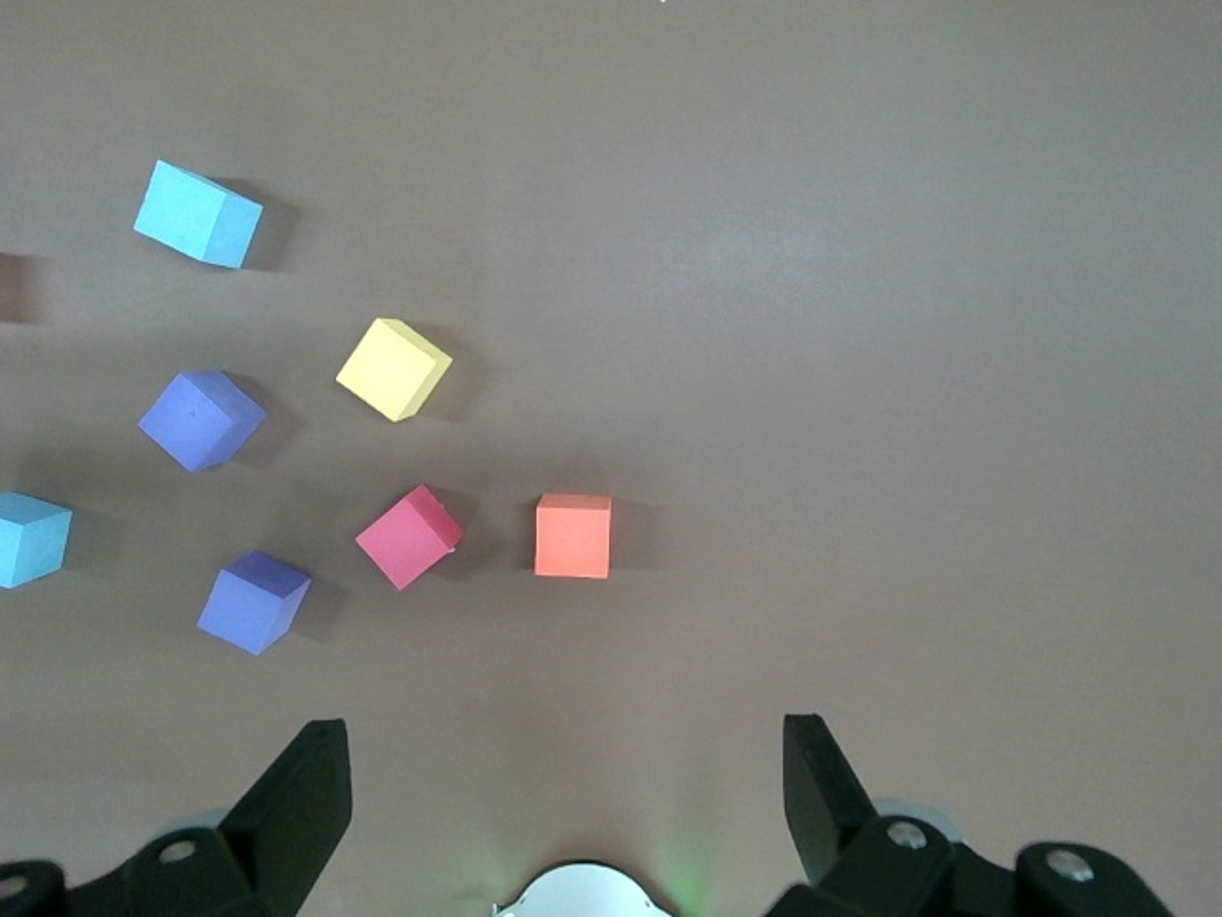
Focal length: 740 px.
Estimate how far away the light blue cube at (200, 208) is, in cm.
59.4
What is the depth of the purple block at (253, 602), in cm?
63.8
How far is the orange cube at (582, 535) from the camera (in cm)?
62.5
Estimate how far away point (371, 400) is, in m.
0.609
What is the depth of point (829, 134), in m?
0.621
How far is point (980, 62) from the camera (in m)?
0.609
